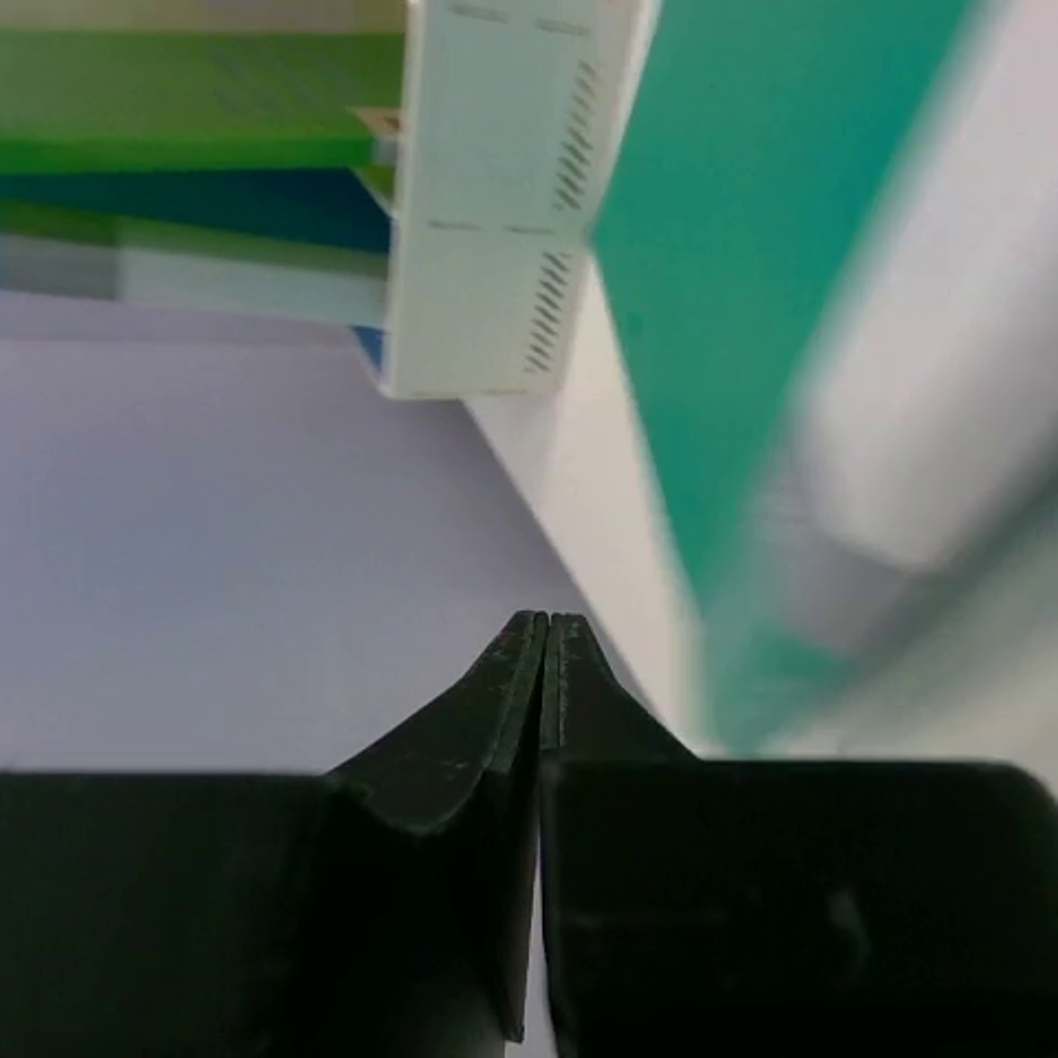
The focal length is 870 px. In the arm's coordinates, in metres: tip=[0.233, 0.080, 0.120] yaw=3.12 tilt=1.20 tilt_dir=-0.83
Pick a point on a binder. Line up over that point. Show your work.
Binder: at (754, 285)
Where the gripper would land: (1009, 566)
Offset right in the picture ~ -0.095 m
Offset up in the picture ~ 0.078 m
Picture right, in the arm's axes = (cos(yaw), sin(yaw)) = (cos(3.12), sin(3.12)) = (-1.000, 0.022)
Picture up, in the arm's axes = (-sin(yaw), cos(yaw)) = (-0.022, -1.000)
Move = offset right * picture right + offset up * picture up = -0.095 * (-1.000, 0.022) + 0.078 * (-0.022, -1.000) = (0.093, -0.080) m
Goal = tip + move = (0.233, 0.080) + (0.093, -0.080) = (0.326, 0.000) m
Distance to move = sqrt(0.093**2 + (-0.080)**2) = 0.123 m
Lined up to begin with (within 0.02 m)? 0.123 >= 0.02, so no
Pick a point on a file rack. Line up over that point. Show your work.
File rack: at (499, 197)
Where the gripper would land: (1009, 566)
Offset right in the picture ~ -0.219 m
Offset up in the picture ~ 0.127 m
Picture right, in the arm's axes = (cos(yaw), sin(yaw)) = (cos(3.12), sin(3.12)) = (-1.000, 0.022)
Picture up, in the arm's axes = (-sin(yaw), cos(yaw)) = (-0.022, -1.000)
Move = offset right * picture right + offset up * picture up = -0.219 * (-1.000, 0.022) + 0.127 * (-0.022, -1.000) = (0.216, -0.132) m
Goal = tip + move = (0.233, 0.080) + (0.216, -0.132) = (0.449, -0.052) m
Distance to move = sqrt(0.216**2 + (-0.132)**2) = 0.253 m
Lined up to begin with (within 0.02 m)? 0.253 >= 0.02, so no
